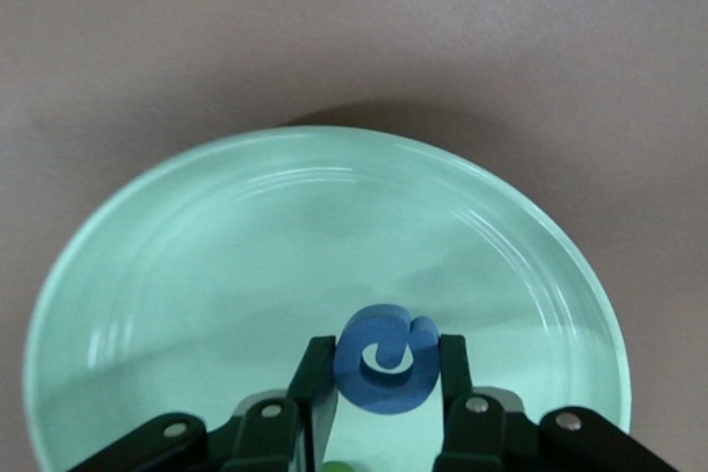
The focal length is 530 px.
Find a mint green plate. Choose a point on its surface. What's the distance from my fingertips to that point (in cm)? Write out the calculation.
Where the fingertips would meet: at (386, 364), depth ≈ 16.4 cm
Mint green plate: at (242, 251), depth ≈ 18.1 cm
Forward = object depth − fingertip depth = 18.1 − 16.4 = 1.7 cm
Right of the fingertips ≈ -5.1 cm
Down from the fingertips ≈ -3.3 cm
Straight-line distance = √(forward² + right² + down²) = √(1.7² + (-5.1)² + (-3.3)²) = 6.3 cm
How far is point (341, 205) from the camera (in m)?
0.176
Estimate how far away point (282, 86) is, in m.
0.172
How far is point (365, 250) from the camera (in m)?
0.181
